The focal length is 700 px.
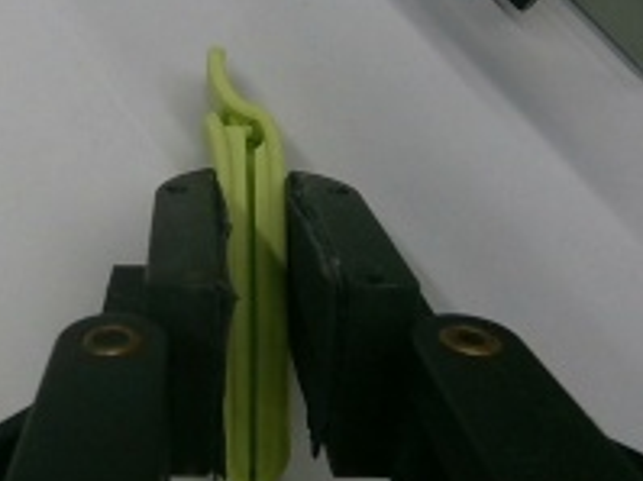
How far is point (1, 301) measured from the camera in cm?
10.6

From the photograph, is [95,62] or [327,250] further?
[95,62]

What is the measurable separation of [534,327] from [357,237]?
0.159ft

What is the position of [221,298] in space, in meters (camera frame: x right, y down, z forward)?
(-0.011, 0.006, 0.074)

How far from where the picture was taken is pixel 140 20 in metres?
0.120

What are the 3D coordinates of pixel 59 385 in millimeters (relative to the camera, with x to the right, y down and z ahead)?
(-24, 13, 61)

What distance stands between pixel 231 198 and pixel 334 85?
0.139ft

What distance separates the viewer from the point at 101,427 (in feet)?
0.188

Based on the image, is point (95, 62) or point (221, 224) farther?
point (95, 62)

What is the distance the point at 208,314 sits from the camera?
7.3cm

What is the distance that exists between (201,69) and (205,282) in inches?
2.32

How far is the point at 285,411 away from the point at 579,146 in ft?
0.231

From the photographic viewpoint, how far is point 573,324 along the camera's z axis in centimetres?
12.0

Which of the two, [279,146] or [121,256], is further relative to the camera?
[121,256]

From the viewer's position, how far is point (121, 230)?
0.111m

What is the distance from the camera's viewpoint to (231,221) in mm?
89

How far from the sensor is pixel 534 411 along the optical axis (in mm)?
66

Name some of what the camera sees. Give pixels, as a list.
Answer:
- yellow-green plastic strip [247, 288]
